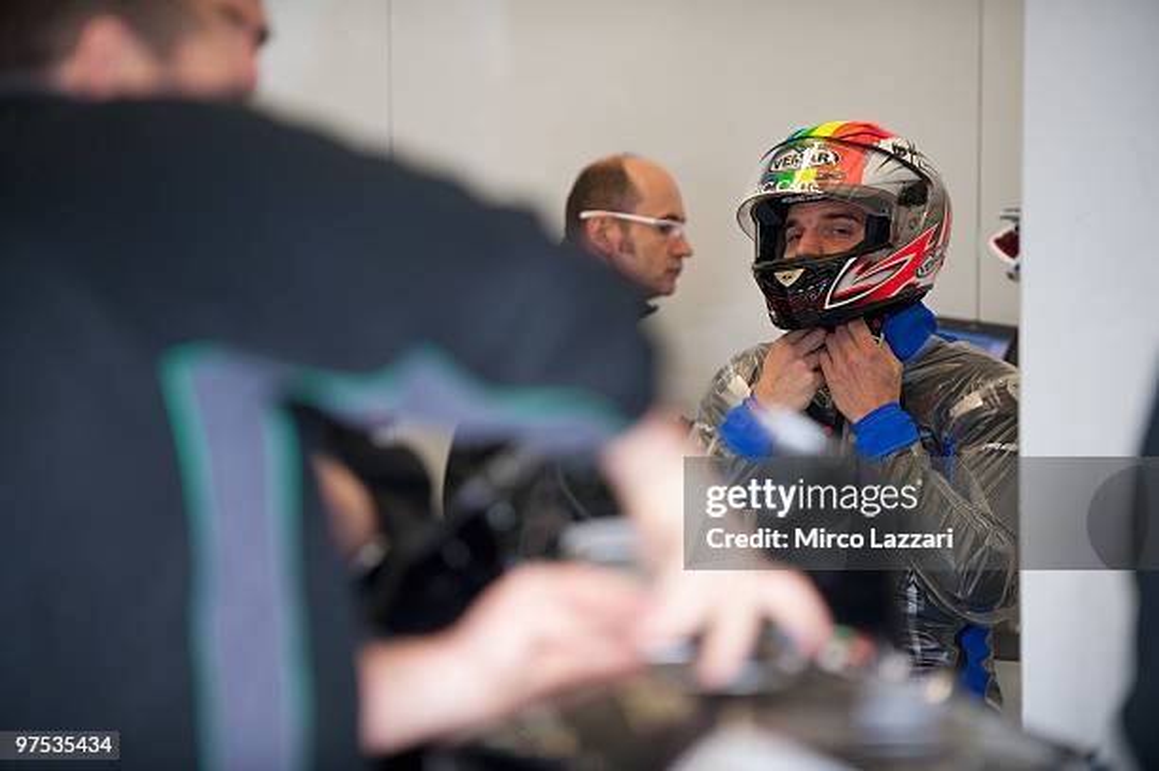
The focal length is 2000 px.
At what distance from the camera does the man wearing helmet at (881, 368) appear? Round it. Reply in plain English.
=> It's 2.7 metres away.
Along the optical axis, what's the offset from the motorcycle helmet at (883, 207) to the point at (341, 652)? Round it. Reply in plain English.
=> Something like -0.8 metres.
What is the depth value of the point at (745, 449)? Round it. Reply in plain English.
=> 2.6 metres from the camera.
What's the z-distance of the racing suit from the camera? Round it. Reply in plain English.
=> It's 2.6 metres away.
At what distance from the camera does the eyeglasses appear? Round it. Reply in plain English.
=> I'd say 2.6 metres.
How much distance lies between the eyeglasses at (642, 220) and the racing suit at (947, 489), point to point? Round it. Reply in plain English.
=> About 0.5 metres apart.
